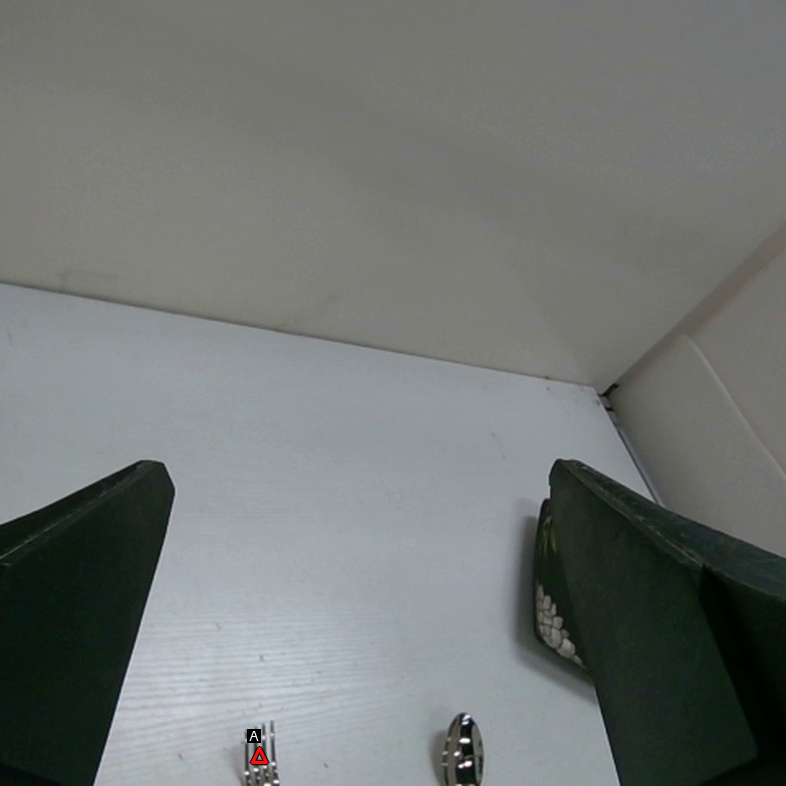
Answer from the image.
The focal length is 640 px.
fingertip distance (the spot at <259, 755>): 0.387 m.
